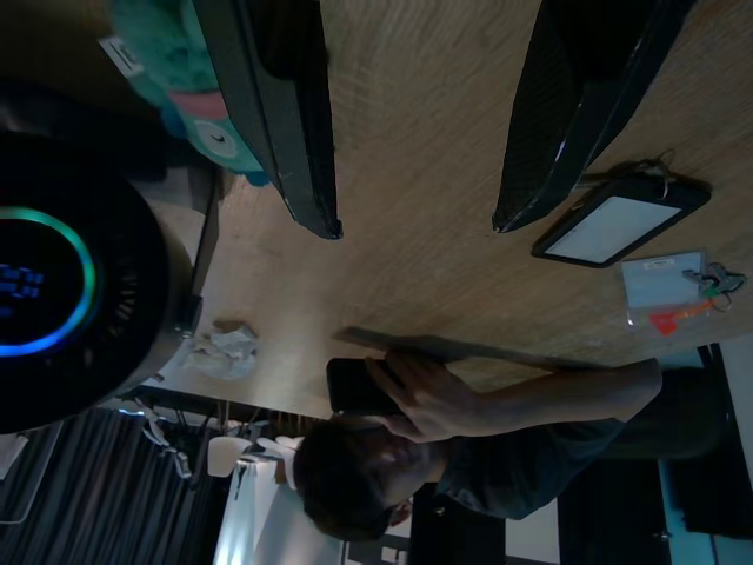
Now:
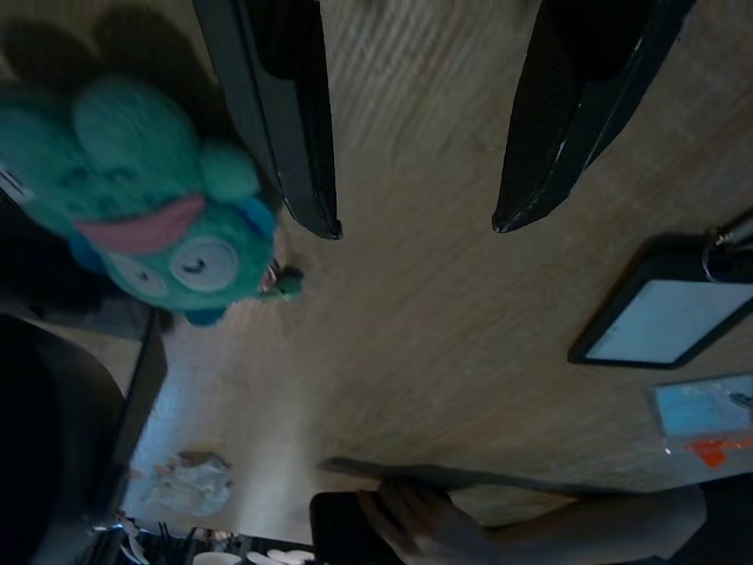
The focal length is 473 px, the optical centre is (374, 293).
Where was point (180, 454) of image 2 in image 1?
[214, 323]
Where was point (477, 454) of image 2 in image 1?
[470, 326]
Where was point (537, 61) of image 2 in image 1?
on the gripper
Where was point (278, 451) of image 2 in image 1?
[299, 321]
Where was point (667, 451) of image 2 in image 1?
[630, 322]
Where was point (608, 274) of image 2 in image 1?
hidden
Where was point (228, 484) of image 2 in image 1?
[254, 352]
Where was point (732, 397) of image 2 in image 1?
[683, 272]
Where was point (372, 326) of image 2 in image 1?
[389, 199]
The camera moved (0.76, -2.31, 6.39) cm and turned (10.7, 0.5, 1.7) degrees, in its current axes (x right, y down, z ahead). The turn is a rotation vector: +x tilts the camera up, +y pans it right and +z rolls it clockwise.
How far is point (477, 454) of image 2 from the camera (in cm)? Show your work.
Same point in image 1: (470, 326)
Lens distortion: small
With the camera's turn undone = (470, 326) rotated by (-10.7, -0.5, -1.7) degrees = (471, 414)
Disparity in y = 414 - 454 = -40 px
Pixels from centre = 414 - 293 = 121 px
Depth = (focal length * move down - pixels from centre * move ahead) / disparity = (473 * (-2.31) - 121 * 6.39) / (-40) = (-1092.63 - 773.19) / (-40) = -1865.82 / (-40) = 46.6 cm
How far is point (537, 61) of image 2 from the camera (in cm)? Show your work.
Same point in image 1: it moves with the camera, so can't triangulate
Depth by eye ~ 8.3 cm
